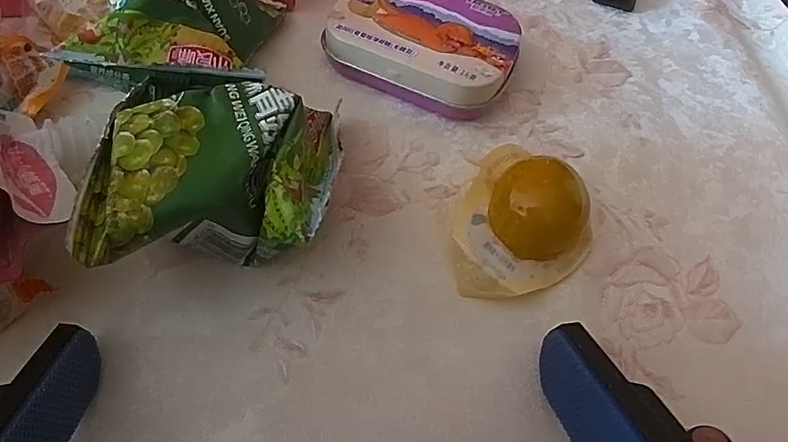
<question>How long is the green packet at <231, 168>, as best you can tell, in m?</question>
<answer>Approx. 0.056 m</answer>
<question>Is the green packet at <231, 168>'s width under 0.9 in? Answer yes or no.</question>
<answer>No</answer>
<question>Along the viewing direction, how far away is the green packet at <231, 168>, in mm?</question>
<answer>Approx. 110 mm</answer>
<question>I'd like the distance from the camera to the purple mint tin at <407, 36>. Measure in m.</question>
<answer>Approx. 0.152 m</answer>
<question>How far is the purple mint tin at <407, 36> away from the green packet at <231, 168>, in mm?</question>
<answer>Approx. 73 mm</answer>
